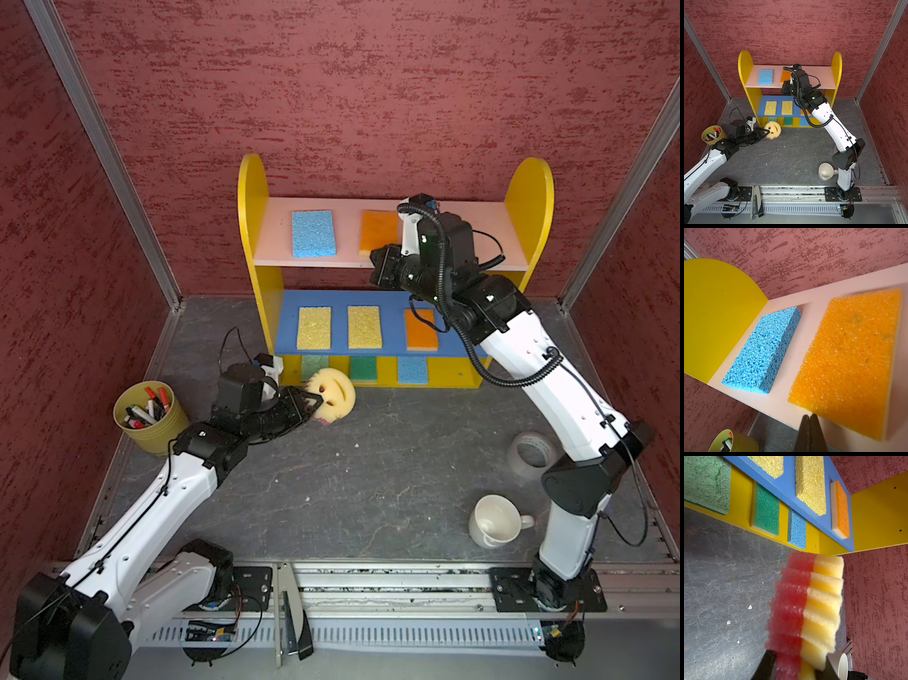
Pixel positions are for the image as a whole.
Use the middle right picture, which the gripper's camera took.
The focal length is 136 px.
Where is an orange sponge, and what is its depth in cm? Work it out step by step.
Location: (847, 362)
Edge pixels: (805, 354), (891, 364)
Size in the image = √((891 − 805)² + (364 − 354)²) = 87 px
Real size ≈ 6.7 cm
Distance from the camera = focal length × real size ÷ size in the image = 136 × 6.7 ÷ 87 = 10.5 cm
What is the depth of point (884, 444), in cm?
8.0
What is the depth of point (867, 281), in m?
0.180
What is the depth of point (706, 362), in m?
0.223
